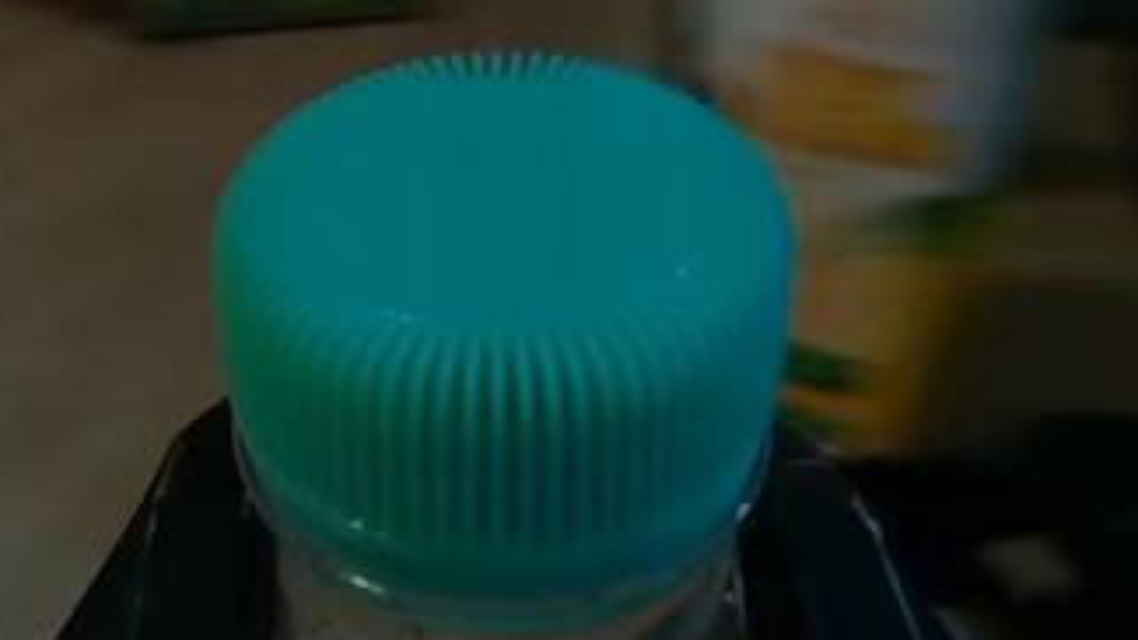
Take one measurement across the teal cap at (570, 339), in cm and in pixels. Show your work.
Real size ~ 2.7 cm
Opposite edges: (222, 339), (786, 339)
Size in the image = 786 - 222 = 564 px
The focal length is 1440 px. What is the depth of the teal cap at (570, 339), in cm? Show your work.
Distance from the camera = focal length * real size / size in the image = 1440 * 2.7 / 564 = 6.9 cm
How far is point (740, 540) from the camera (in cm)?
8.3
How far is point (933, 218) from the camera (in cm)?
36.0
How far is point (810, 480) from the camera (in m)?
0.084
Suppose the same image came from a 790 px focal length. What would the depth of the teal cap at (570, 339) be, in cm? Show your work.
Distance from the camera = focal length * real size / size in the image = 790 * 2.7 / 564 = 3.8 cm
